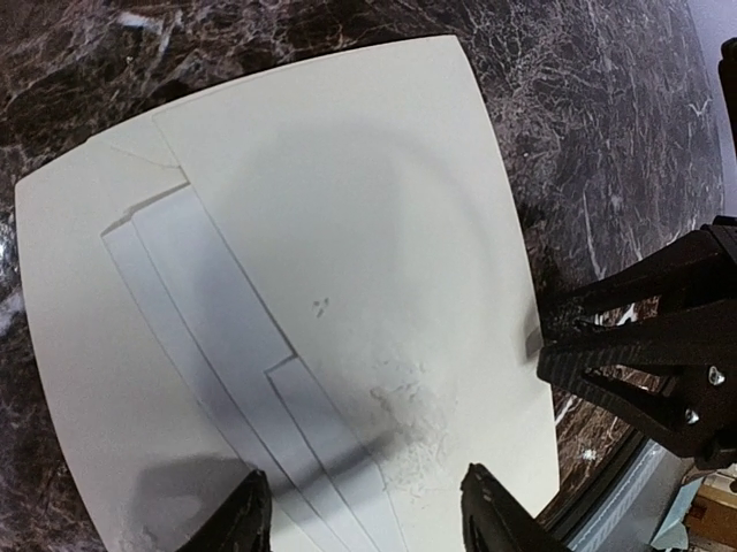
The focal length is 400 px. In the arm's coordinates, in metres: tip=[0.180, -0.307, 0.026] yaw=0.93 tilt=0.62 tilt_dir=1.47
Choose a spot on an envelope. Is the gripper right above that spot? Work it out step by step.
Envelope: at (346, 230)
Spot straight below the gripper: (343, 464)
Gap right in the image ≈ 0.003 m
Gap up in the image ≈ 0.065 m
Image right, in the arm's axes = (cos(yaw), sin(yaw)) = (cos(0.93), sin(0.93)) = (0.598, 0.802)
Image up, in the arm's axes = (-sin(yaw), cos(yaw)) = (-0.802, 0.598)
Move = gap right * image right + gap up * image up = 0.003 * (0.598, 0.802) + 0.065 * (-0.802, 0.598) = (-0.050, 0.041) m
New position = tip + move = (0.180, -0.307) + (-0.050, 0.041) = (0.130, -0.266) m
Length of the move = sqrt((-0.050)^2 + 0.041^2) = 0.065 m
Lined up (within 0.02 m)? 0.065 >= 0.02, so no
